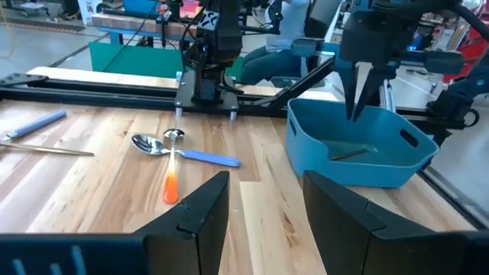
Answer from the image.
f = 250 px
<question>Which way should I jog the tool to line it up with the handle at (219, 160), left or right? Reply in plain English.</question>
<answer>For the handle at (219, 160), it's left.</answer>
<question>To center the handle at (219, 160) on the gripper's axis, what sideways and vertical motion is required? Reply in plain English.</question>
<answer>The gripper should go 51 mm left and 102 mm down.</answer>
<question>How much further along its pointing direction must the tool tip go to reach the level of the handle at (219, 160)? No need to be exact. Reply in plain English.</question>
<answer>Looks like 246 mm.</answer>
